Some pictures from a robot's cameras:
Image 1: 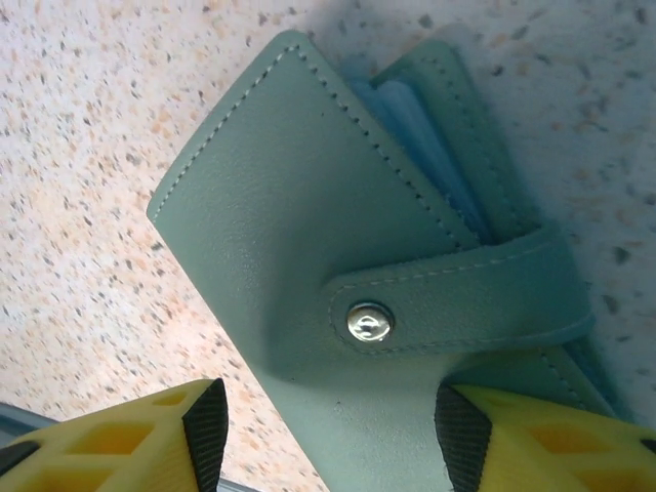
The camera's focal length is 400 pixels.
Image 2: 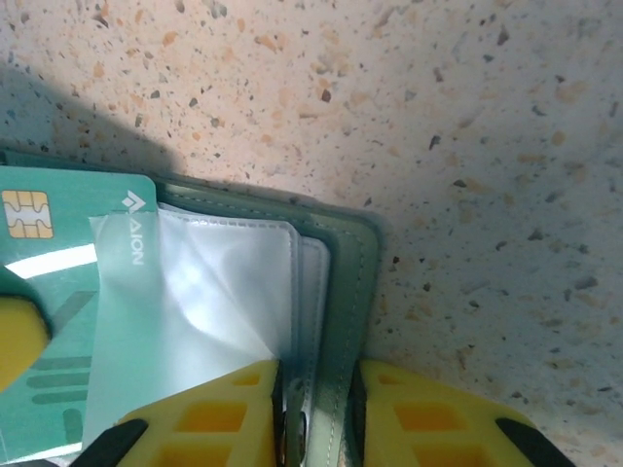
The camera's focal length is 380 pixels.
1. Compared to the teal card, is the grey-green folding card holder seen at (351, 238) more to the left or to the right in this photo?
right
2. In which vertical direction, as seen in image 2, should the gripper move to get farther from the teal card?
down
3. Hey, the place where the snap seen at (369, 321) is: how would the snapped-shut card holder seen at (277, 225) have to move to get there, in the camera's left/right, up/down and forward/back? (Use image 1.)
right by 1.9 cm, down by 2.0 cm and back by 0.3 cm
